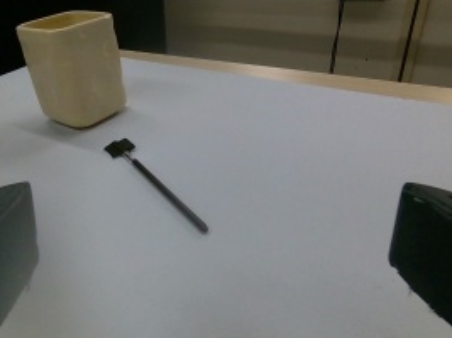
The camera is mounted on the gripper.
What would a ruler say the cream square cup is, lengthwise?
13.7 cm
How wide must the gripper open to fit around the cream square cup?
9.8 cm
